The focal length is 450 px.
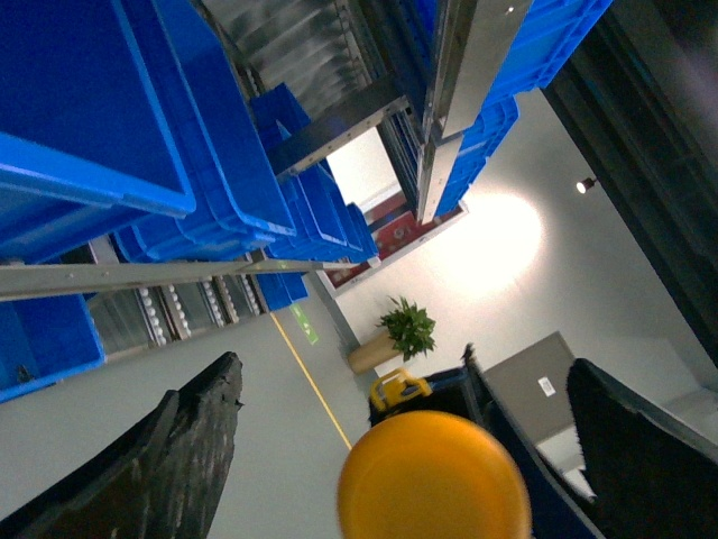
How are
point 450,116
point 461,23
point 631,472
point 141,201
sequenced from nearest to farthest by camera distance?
1. point 631,472
2. point 141,201
3. point 461,23
4. point 450,116

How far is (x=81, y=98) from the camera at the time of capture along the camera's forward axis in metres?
0.388

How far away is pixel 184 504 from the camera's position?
7.4cm

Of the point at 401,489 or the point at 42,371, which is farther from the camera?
the point at 42,371

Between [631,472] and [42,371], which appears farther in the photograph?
[42,371]

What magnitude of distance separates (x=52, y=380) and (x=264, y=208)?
54.7 cm

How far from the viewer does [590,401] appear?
0.300 feet

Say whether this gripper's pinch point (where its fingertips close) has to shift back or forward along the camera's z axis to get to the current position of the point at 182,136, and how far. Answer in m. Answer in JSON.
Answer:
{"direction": "forward", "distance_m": 0.403}

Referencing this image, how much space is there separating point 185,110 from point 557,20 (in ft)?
1.411

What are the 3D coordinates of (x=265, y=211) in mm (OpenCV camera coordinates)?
(-173, -118, 825)

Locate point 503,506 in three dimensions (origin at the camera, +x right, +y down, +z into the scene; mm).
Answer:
(31, 50, 96)

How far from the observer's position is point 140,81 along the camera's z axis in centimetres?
38.1

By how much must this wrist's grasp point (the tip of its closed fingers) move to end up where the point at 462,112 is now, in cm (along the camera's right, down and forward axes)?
(15.9, -28.5, 62.0)

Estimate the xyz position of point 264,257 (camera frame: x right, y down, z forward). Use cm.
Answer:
(-21.3, -4.1, 100.5)

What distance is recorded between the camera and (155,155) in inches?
14.71

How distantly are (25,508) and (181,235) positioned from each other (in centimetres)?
49.4

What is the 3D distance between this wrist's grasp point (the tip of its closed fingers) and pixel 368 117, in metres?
0.856

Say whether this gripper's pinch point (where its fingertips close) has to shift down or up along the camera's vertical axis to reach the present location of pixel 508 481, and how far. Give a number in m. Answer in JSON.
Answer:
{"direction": "down", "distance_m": 0.024}

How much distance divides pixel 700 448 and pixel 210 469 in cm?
8.5

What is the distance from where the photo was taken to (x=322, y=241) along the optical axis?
1.100 meters

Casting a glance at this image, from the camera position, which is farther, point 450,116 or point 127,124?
point 450,116

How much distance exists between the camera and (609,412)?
0.085 m

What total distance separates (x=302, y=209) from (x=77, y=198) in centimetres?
79.6

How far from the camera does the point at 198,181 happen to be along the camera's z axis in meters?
0.506

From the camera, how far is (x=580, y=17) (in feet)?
1.641

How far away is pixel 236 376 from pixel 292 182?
37.95 inches

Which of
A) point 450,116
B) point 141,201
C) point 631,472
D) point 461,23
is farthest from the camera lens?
point 450,116
